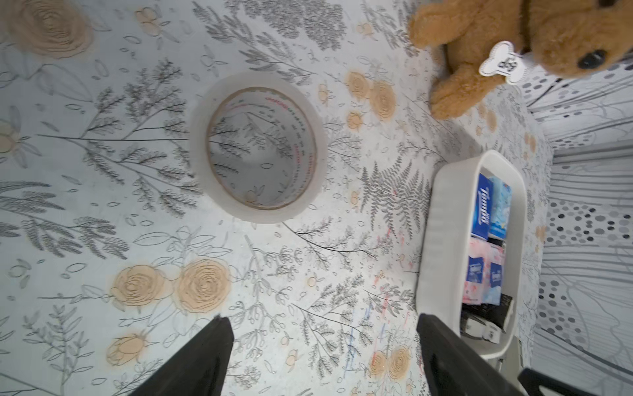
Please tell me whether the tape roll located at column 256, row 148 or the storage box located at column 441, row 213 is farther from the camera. storage box
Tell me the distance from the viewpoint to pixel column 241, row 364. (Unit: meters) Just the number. 0.189
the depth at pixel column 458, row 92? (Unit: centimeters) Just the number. 30.0
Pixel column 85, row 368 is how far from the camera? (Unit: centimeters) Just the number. 14.0
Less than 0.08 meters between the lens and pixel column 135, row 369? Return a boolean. False
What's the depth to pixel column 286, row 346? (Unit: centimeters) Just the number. 21.0
